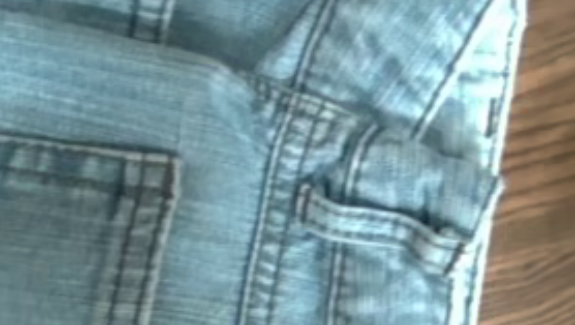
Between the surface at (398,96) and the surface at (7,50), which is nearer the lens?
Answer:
surface at (7,50)
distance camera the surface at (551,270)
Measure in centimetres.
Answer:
26
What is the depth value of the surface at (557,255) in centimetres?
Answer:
26
